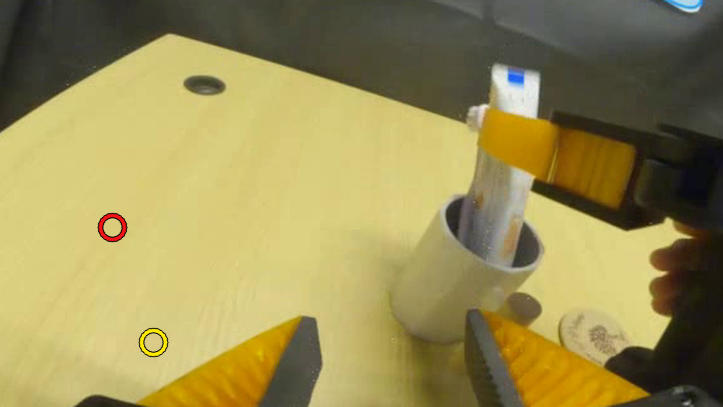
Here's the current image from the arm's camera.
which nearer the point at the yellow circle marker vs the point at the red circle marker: The point at the yellow circle marker
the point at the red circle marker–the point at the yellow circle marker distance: 4.9 inches
